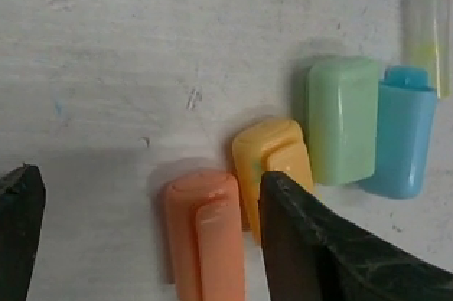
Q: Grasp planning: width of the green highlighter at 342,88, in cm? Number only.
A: 2
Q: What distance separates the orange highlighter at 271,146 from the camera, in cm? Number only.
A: 17
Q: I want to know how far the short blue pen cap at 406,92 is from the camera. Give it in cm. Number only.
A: 19
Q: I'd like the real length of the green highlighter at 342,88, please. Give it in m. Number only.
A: 0.04
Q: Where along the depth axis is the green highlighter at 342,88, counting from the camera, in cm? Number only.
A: 17
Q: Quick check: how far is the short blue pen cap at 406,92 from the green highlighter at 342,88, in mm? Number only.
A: 27
